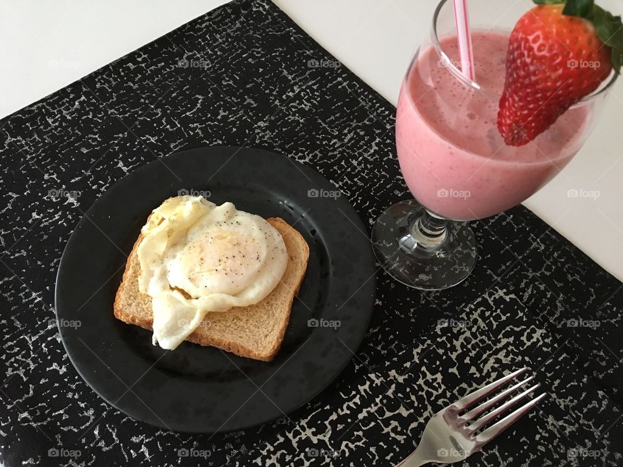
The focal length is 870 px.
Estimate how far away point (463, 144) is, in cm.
44.9
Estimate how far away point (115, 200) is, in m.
0.523
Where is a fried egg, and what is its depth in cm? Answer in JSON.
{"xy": [204, 263], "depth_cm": 49.6}
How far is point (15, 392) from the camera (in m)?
0.482
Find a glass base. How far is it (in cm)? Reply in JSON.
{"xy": [425, 250], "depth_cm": 55.8}
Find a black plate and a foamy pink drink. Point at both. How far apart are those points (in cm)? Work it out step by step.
Black plate: at (191, 365), depth ≈ 48.6 cm
Foamy pink drink: at (471, 136), depth ≈ 44.8 cm
Gap across the image ≈ 19.3 cm
Depth gap = 48.6 − 44.8 = 3.8 cm
Distance = √(gap across the image² + depth gap²) = √(19.3² + 3.8²) = 19.7 cm
